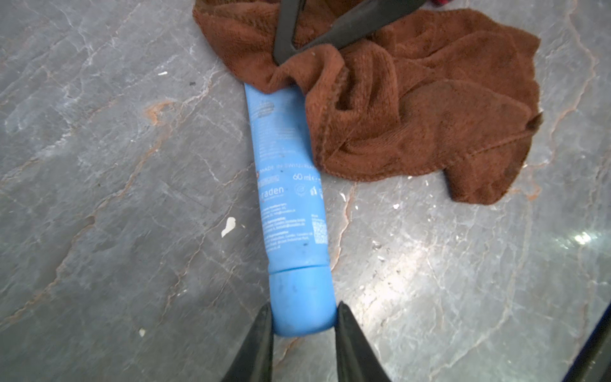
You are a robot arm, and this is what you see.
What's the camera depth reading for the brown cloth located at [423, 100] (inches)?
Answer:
Close to 5.5 inches.
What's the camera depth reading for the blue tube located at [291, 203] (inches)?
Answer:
Close to 3.8 inches.
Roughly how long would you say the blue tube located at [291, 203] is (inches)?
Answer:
My estimate is 4.5 inches.
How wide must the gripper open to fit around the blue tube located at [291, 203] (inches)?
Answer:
Probably around 1.2 inches.
